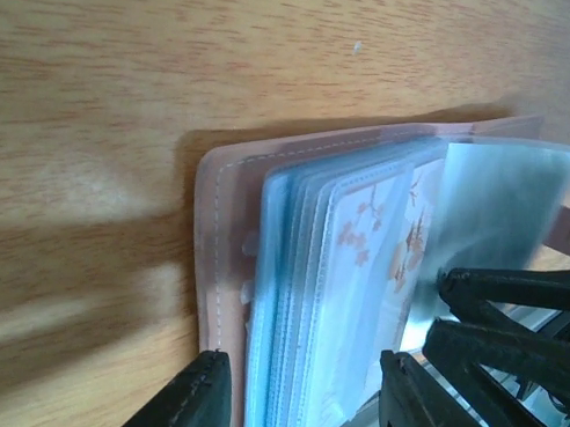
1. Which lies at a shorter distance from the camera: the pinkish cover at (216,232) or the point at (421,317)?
The pinkish cover at (216,232) sits closer.
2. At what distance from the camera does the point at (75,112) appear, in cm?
It's 7.7 centimetres away.
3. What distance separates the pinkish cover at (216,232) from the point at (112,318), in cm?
~2.9 centimetres
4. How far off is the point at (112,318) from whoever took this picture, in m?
Somewhere near 0.098 metres.
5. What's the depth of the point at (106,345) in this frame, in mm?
It's 99 millimetres away.
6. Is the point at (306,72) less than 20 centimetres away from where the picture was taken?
Yes
